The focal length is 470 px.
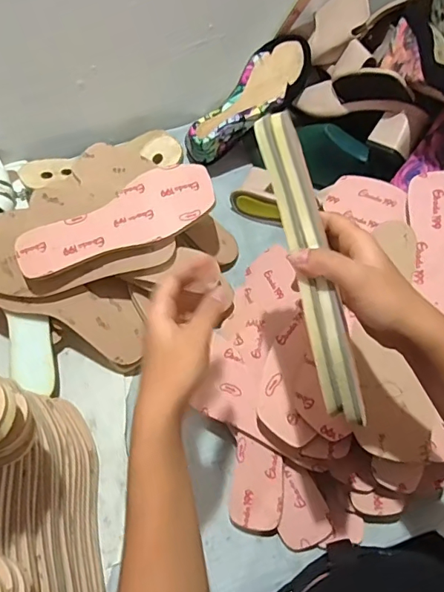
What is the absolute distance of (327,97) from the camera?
659 millimetres

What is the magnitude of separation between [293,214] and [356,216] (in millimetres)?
250

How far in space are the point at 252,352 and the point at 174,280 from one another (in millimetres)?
199

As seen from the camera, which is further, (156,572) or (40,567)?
(40,567)

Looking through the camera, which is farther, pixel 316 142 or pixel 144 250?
pixel 316 142

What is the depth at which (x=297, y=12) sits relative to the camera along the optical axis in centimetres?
67.0

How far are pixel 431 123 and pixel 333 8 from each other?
0.237 metres

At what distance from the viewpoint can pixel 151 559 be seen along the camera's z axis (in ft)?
1.034

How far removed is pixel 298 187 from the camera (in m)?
0.341

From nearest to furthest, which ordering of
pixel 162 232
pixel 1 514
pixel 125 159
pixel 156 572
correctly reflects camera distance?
pixel 156 572 < pixel 1 514 < pixel 162 232 < pixel 125 159

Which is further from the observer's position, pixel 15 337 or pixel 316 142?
pixel 316 142

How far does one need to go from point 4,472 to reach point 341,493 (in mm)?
342

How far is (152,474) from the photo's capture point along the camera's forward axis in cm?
32.7

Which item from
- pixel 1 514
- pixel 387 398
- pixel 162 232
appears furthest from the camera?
pixel 162 232

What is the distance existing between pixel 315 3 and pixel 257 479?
0.672m

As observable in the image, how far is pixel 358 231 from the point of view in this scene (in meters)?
0.351

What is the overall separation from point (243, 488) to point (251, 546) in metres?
0.063

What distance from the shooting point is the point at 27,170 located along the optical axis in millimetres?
680

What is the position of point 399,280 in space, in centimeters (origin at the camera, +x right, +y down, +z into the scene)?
(12.3, -1.1, 32.5)

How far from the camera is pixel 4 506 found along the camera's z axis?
14.46 inches

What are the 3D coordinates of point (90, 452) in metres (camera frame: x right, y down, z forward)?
(-0.151, 0.180, 0.540)

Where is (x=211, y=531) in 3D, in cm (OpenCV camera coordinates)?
(-1.1, 26.3, 52.1)

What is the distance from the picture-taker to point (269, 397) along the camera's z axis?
1.629 ft
